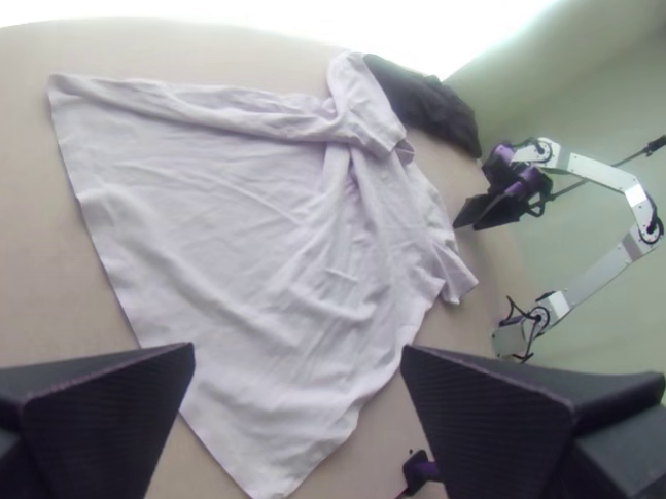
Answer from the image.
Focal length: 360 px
**Question:** Let me know the depth of point x=379, y=427. I need it in m.
**Answer:** Point x=379, y=427 sits about 0.396 m away.

**Question:** Give me the depth of point x=385, y=377. I need it in m.
**Answer:** It's about 0.423 m away.

**Question:** Which is closer to where the photo was taken from, point x=538, y=127 or point x=370, y=386?
**Answer:** Point x=370, y=386 is nearer the lens.

**Question:** What depth does the camera see point x=233, y=192 at? I need it in m.
**Answer:** Around 0.388 m.

**Question:** Which one is deeper in the image, point x=537, y=167 or point x=200, y=187?
**Answer:** Point x=537, y=167 is more distant.

**Question:** Distance of point x=537, y=167 relative to point x=385, y=377? I need it in m.
**Answer:** Somewhere around 0.447 m.

